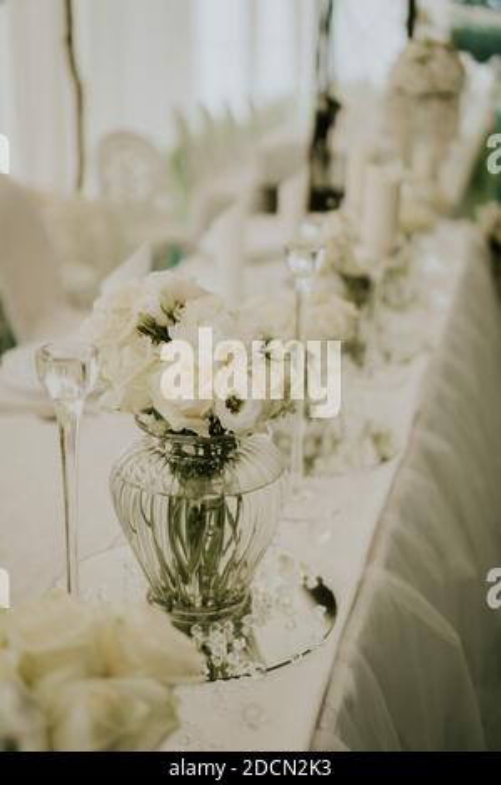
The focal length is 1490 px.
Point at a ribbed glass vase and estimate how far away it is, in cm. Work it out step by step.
Position in the image: (199, 520)
Edge pixels: (196, 436), (201, 623)
Apparent size = √((201 - 196)² + (623 - 436)²) = 187 px
Actual size ≈ 15.4 cm
Distance from the camera = focal length × actual size / apparent size = 1490 × 15.4 / 187 = 122.7 cm
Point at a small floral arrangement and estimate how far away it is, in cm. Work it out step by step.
Position in the image: (144, 366)
Edge pixels: (101, 298), (264, 428)
Apparent size = √((264 - 101)² + (428 - 298)²) = 208 px
Actual size ≈ 16.9 cm
Distance from the camera = focal length × actual size / apparent size = 1490 × 16.9 / 208 = 121.1 cm
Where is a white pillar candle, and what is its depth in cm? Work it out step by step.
Position in the image: (381, 209)
Edge pixels: (378, 254), (383, 166)
Apparent size = √((383 - 378)² + (254 - 166)²) = 88 px
Actual size ≈ 12.8 cm
Distance from the camera = focal length × actual size / apparent size = 1490 × 12.8 / 88 = 216.7 cm
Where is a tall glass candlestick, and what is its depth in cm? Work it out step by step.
Position in the image: (67, 403)
Edge pixels: (67, 343), (74, 593)
Apparent size = √((74 - 67)² + (593 - 343)²) = 250 px
Actual size ≈ 19.8 cm
Distance from the camera = focal length × actual size / apparent size = 1490 × 19.8 / 250 = 118.0 cm
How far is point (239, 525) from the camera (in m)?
1.22
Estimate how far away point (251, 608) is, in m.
1.30
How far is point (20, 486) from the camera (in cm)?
157.8
